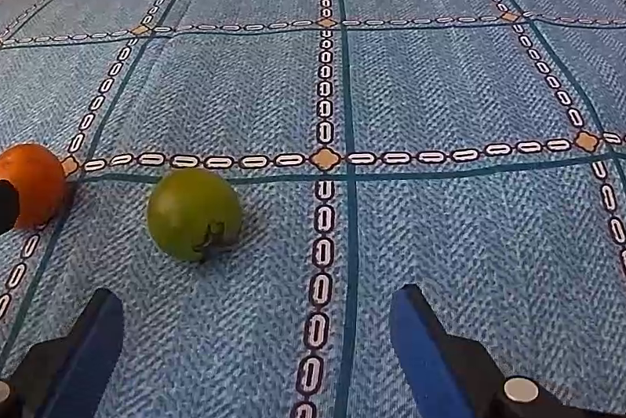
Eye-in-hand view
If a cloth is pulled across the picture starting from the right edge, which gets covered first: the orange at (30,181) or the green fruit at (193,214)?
the green fruit
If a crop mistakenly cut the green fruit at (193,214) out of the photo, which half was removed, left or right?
left
